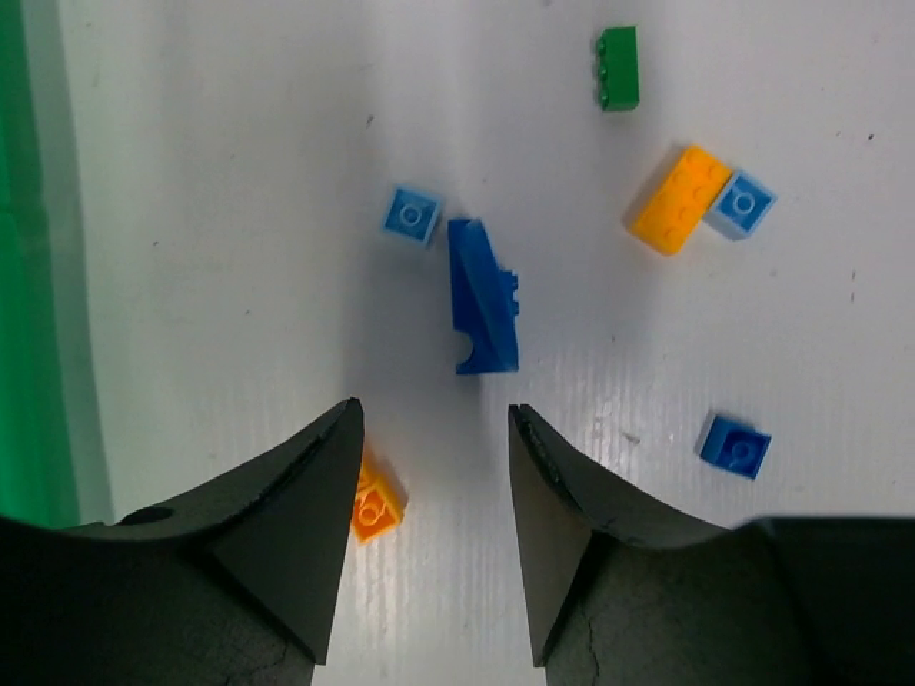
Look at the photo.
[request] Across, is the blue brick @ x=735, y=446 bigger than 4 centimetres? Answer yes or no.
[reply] no
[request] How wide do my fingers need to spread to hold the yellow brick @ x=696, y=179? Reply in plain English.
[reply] Around 1.5 centimetres across.
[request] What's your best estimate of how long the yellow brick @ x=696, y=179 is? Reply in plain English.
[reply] It's about 3.3 centimetres long.
